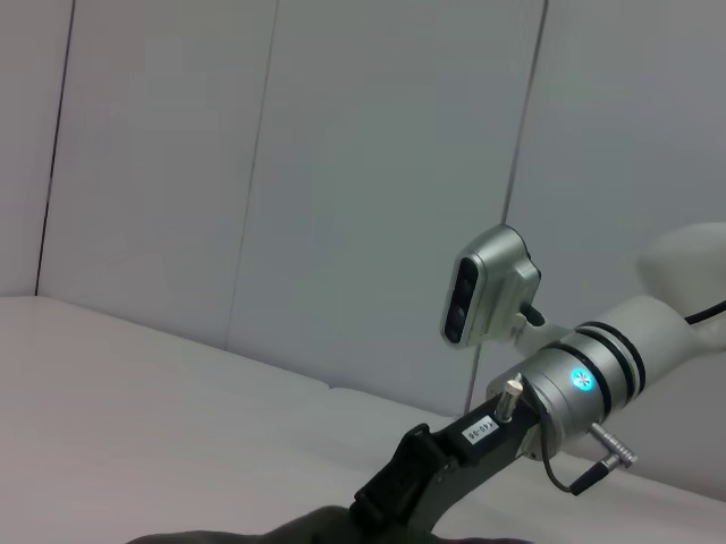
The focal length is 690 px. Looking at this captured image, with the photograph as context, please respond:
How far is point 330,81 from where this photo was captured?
0.95 metres

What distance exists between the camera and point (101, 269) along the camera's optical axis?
113.2 cm

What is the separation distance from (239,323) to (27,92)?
501 mm

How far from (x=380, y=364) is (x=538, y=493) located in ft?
1.03

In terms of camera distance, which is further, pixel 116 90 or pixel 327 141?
pixel 116 90

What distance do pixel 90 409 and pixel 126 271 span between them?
18.08 inches

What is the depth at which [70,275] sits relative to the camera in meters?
1.16

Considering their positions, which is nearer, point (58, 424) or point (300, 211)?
point (58, 424)

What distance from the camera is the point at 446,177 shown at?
0.89 metres

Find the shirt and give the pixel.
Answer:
(283, 533)

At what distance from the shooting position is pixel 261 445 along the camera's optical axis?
2.205 ft

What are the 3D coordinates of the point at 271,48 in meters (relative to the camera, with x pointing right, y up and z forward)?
(-0.119, 0.326, 0.991)

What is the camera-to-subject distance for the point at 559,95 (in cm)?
83.4

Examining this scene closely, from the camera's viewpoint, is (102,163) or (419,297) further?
(102,163)

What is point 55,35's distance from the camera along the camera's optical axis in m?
1.12

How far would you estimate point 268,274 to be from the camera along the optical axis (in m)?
1.01

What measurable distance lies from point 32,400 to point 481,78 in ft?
2.07

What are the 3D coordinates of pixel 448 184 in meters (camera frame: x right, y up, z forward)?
(0.120, 0.119, 0.891)
